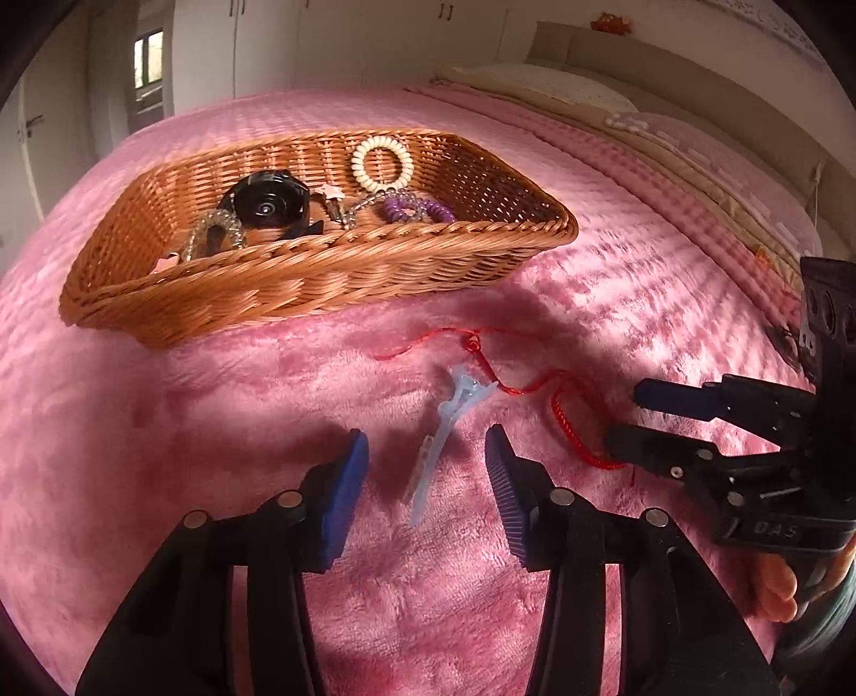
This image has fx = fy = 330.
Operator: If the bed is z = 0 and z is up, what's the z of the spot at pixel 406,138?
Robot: 0.05 m
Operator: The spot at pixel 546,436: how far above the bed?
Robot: 0.00 m
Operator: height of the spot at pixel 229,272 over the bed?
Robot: 0.06 m
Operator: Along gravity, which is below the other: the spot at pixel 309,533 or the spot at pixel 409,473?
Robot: the spot at pixel 409,473
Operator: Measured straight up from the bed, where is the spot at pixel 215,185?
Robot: 0.03 m
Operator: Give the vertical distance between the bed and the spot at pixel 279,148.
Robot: 0.05 m
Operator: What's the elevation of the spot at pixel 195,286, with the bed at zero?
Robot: 0.05 m
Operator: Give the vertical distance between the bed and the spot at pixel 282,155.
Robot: 0.04 m
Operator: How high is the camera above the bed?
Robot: 0.13 m
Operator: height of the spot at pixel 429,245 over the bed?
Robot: 0.06 m
